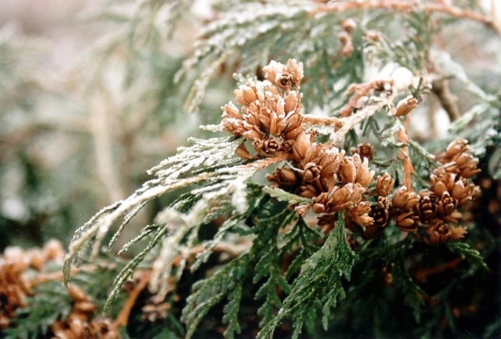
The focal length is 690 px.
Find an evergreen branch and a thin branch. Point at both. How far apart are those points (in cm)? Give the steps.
Evergreen branch: pixel (285, 196), depth ≈ 14.0 cm
Thin branch: pixel (406, 159), depth ≈ 15.7 cm
Offset across the image ≈ 3.0 cm
Depth offset = 15.7 − 14.0 = 1.7 cm
Straight-line distance = √(offset across the image² + depth offset²) = √(3.0² + 1.7²) = 3.4 cm
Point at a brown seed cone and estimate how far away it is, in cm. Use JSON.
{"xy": [338, 198], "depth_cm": 13.8}
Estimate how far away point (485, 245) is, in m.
0.191
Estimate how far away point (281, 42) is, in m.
0.201
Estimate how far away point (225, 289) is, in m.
0.162
